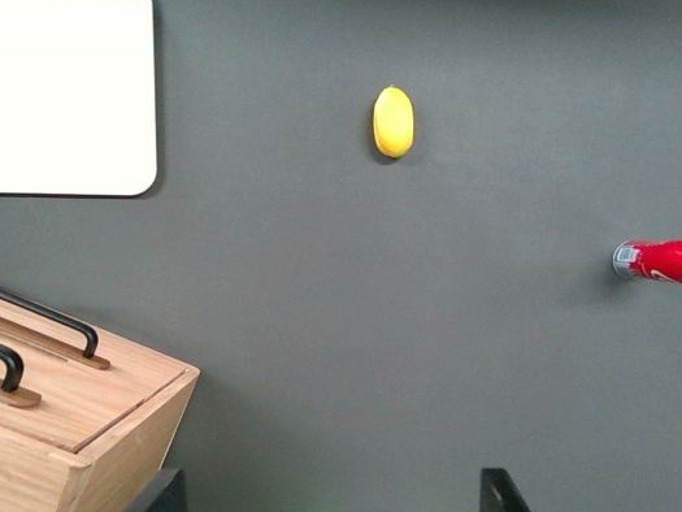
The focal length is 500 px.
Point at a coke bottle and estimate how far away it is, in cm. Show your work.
Location: (678, 263)
Edges: (678, 241), (678, 282)
Apparent size = 282 − 241 = 41 px
Physical size ≈ 4.8 cm
Distance = focal length × physical size / apparent size = 500 × 4.8 / 41 = 58.5 cm
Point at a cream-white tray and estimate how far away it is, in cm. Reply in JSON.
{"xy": [43, 92], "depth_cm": 60.7}
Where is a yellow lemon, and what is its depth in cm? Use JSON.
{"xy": [394, 120], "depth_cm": 60.1}
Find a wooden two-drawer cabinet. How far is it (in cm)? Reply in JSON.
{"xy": [43, 422], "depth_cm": 37.4}
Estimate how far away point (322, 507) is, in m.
0.698
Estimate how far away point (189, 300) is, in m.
0.651
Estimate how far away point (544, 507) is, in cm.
72.2
